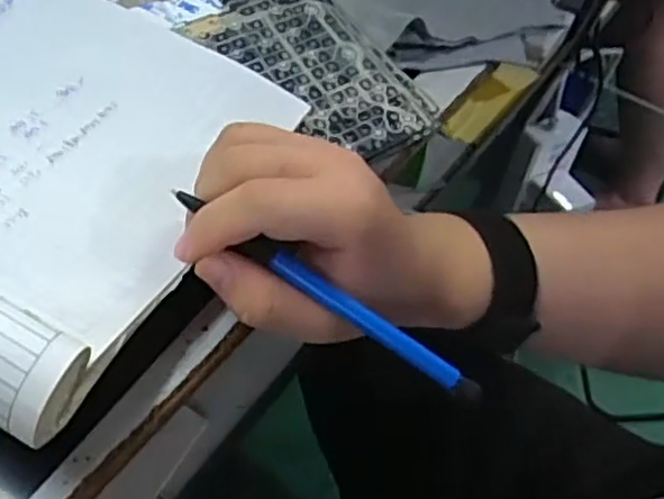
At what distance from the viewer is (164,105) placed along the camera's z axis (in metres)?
0.36

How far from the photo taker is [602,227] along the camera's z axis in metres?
0.40

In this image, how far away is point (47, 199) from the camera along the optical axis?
307 mm

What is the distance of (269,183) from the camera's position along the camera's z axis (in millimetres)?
278

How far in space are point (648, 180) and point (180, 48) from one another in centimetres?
150.4

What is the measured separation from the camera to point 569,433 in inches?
23.72

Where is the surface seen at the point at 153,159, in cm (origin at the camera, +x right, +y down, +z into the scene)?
(-8.7, -4.4, 33.9)

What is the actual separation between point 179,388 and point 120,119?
0.14 metres

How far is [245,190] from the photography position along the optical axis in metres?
0.27

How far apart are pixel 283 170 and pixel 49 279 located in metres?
0.10

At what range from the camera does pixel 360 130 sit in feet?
1.28

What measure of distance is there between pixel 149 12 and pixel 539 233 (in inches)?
9.47

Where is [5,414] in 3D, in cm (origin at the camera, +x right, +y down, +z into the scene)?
(-11.0, 5.5, 23.5)

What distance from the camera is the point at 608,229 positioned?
395mm

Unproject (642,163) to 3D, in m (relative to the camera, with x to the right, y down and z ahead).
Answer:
(0.636, -0.194, 1.695)

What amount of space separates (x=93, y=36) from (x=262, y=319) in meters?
0.20

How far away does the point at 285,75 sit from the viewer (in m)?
0.40
